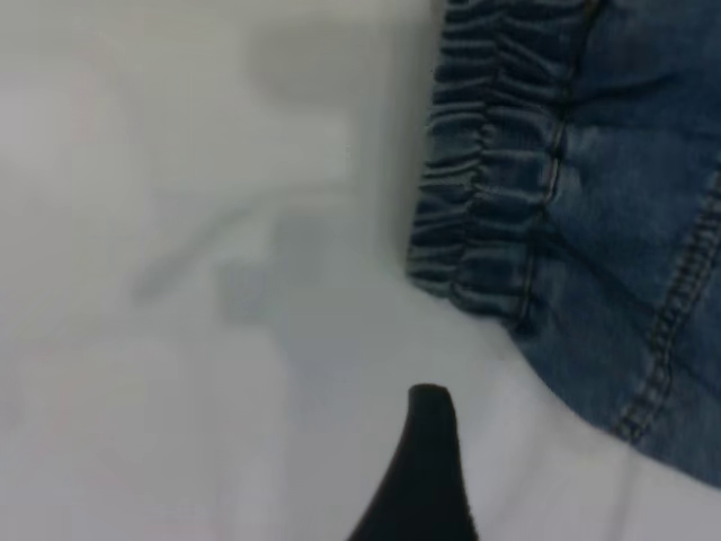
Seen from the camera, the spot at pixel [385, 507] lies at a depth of 0.089 m.
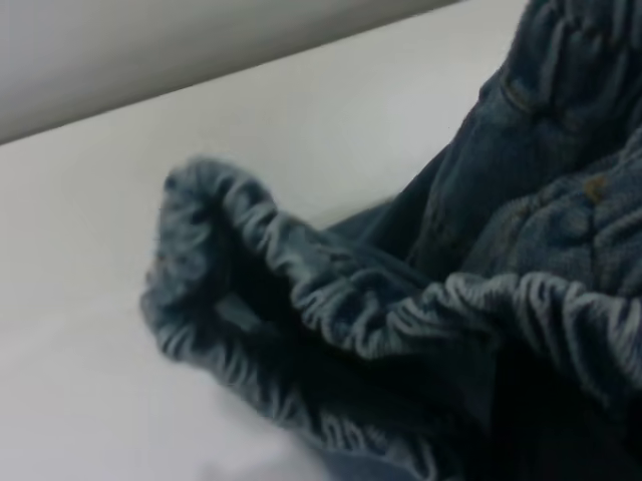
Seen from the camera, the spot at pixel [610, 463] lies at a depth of 0.081 m.
